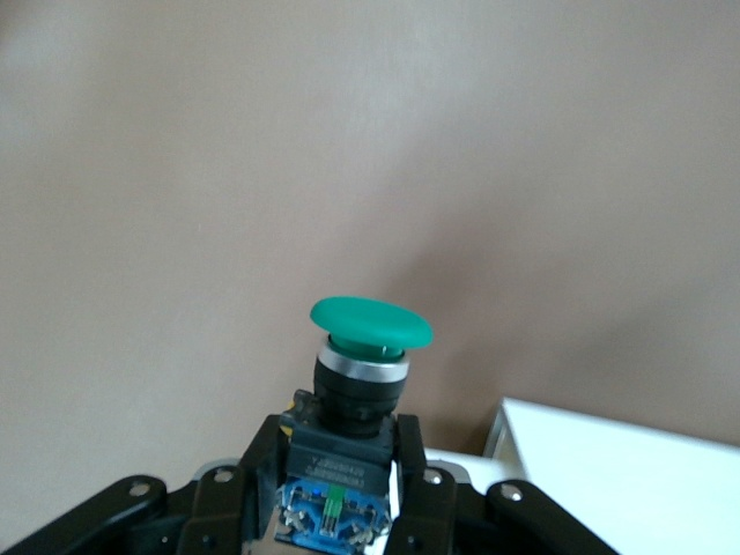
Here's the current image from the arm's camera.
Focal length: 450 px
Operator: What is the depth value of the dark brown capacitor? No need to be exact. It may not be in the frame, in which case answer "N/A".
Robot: N/A
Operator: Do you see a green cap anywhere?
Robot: yes
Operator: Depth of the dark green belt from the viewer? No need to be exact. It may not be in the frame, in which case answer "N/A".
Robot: N/A
